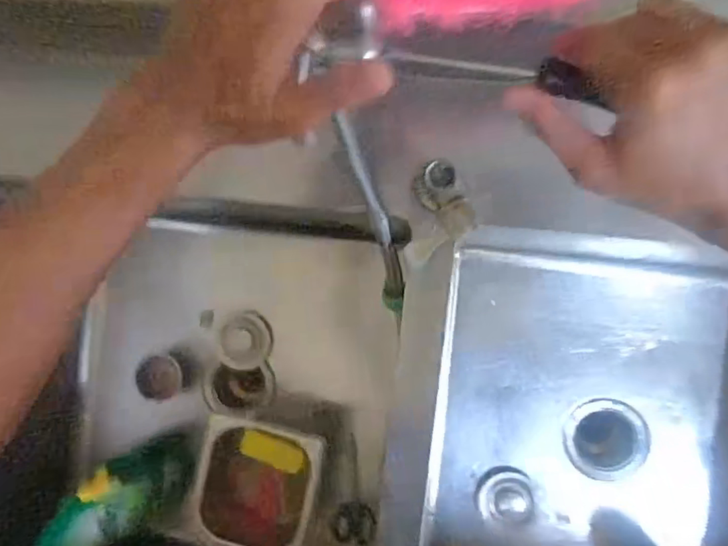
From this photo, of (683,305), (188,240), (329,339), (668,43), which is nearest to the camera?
(668,43)

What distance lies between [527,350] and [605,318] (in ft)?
0.38

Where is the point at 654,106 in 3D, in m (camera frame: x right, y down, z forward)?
(0.137, -0.079, 0.251)

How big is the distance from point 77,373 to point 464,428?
0.59m

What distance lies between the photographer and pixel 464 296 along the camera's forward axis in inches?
29.65

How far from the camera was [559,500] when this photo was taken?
2.440 feet

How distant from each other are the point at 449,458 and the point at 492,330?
0.647 feet

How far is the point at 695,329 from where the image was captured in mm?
716

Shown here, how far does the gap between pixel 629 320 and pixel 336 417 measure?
0.44 metres

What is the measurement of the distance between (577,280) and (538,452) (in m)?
0.25

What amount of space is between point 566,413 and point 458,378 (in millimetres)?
158

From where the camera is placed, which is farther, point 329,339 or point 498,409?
point 329,339

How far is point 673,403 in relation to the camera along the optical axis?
74.4cm

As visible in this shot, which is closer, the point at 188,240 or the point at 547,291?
the point at 547,291

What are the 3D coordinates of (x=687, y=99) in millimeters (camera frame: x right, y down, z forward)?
(149, -80, 243)

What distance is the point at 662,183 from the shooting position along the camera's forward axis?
0.27 metres

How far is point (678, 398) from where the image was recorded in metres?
0.74

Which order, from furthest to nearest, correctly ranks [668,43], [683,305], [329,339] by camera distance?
1. [329,339]
2. [683,305]
3. [668,43]

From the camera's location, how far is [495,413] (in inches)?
30.14

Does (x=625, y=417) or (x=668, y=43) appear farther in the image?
(x=625, y=417)

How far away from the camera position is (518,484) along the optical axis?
0.75 meters

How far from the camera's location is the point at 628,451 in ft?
2.39

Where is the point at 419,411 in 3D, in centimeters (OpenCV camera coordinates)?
(8.0, 20.0, 76.7)
